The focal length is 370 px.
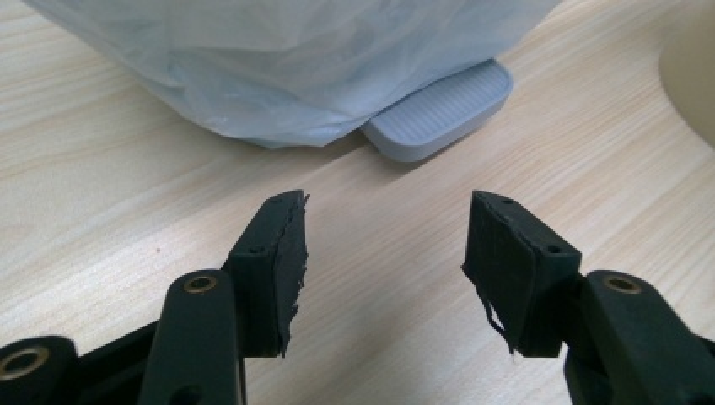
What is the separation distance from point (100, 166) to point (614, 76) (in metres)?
0.271

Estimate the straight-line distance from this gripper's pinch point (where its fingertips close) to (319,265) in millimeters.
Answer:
42

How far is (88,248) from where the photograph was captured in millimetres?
139

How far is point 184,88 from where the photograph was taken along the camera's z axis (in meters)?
0.115

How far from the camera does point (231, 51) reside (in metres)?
0.105

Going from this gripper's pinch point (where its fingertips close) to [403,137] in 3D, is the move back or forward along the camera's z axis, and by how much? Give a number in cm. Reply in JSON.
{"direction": "forward", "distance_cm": 2.5}

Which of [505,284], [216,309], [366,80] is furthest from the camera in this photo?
[366,80]

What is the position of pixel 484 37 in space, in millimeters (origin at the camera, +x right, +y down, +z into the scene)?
(51, -66, 147)

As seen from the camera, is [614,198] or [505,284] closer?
[505,284]

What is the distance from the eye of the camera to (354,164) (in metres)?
0.167

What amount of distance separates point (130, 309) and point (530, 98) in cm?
20.8

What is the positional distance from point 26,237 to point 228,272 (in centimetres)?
12.3

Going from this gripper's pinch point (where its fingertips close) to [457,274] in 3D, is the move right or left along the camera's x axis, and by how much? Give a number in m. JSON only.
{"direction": "right", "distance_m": 0.030}

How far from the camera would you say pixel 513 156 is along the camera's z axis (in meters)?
0.175

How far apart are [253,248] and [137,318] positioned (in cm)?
8.5

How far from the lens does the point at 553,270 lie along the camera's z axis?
0.071 metres

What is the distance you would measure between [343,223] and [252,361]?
6.1 cm

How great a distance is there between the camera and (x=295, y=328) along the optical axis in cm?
13.1

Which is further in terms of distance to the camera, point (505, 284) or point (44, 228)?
point (44, 228)

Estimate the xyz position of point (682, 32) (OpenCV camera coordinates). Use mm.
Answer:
(192, -100, 215)

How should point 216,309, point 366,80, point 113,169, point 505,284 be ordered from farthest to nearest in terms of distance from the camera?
point 113,169
point 366,80
point 505,284
point 216,309

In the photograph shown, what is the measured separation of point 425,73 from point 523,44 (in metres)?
0.114

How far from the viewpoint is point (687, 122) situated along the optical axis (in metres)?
0.195

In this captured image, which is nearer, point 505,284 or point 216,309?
point 216,309

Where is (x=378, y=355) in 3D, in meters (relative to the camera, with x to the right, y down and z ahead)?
(0.007, 0.053, 0.128)

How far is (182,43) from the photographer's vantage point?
104 mm

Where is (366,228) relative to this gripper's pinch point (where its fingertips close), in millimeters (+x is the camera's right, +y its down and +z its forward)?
(-6, 3, 38)
